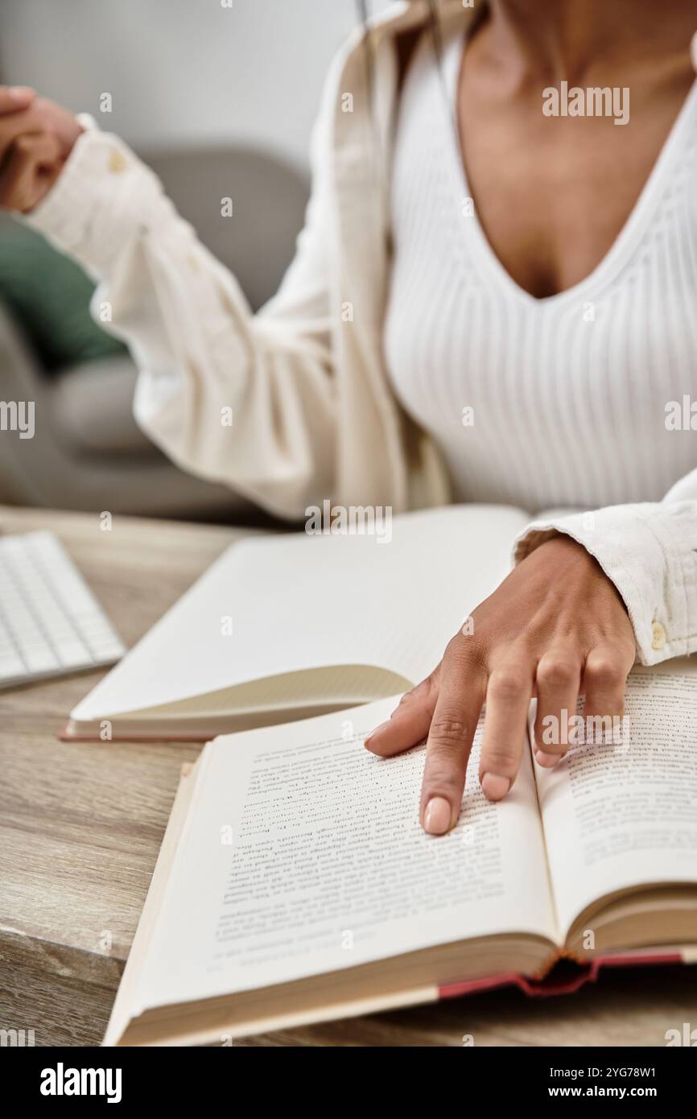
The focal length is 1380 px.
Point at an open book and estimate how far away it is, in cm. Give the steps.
Pixel: (303, 625)
Endpoints: (63, 733), (527, 522)
Span in pixels = √((527 - 63)² + (733 - 522)²) = 510 px
Physical span ≈ 28.0 cm
Depth = focal length × physical span / span in pixels = 1380 × 28.0 / 510 = 75.8 cm
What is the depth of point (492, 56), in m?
0.966
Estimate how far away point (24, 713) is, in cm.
77.1
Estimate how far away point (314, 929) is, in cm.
53.7
